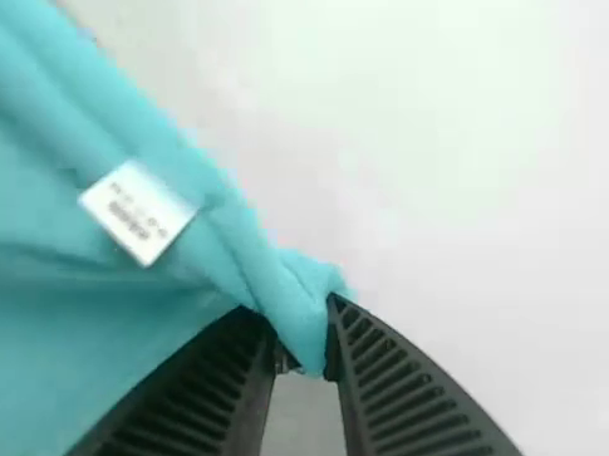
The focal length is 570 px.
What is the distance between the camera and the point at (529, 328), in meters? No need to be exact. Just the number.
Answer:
0.27
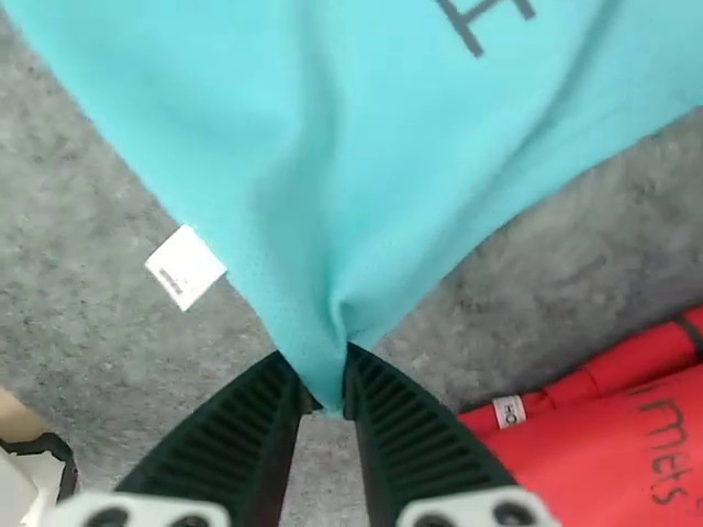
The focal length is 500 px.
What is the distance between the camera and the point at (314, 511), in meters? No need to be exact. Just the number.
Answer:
0.24
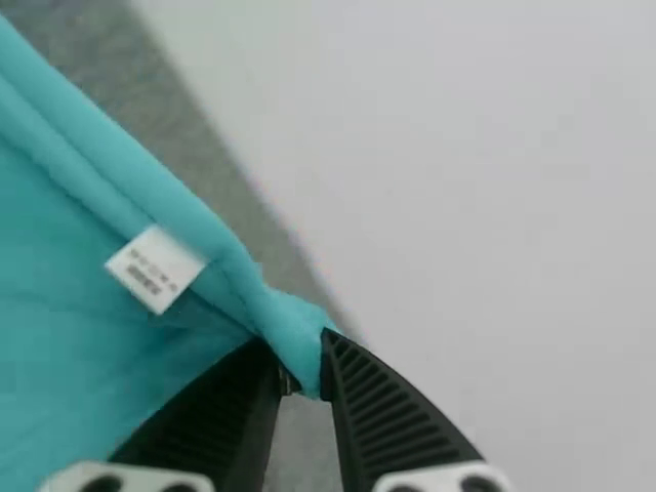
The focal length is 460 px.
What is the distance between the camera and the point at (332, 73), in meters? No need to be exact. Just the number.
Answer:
0.28
